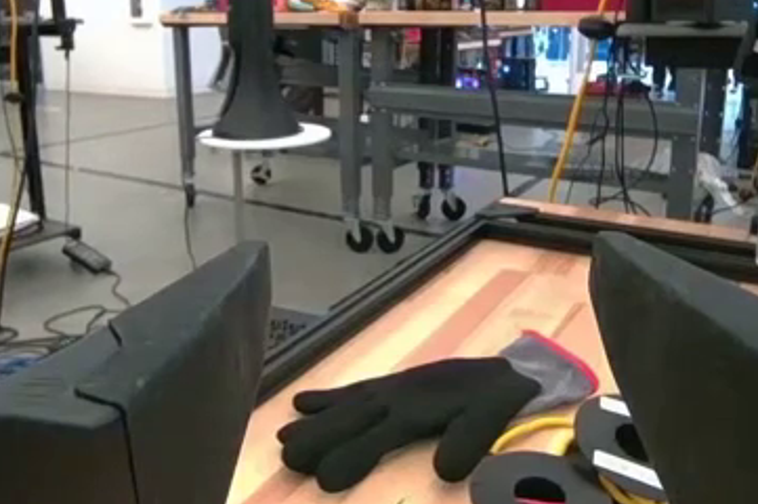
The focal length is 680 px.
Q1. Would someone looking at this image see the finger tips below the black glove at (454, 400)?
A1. no

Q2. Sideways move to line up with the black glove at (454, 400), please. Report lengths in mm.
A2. 45mm right

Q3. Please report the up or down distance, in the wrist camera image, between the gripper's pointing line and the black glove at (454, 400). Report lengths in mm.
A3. 248mm down

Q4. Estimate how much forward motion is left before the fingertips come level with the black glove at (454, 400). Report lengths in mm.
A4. 264mm

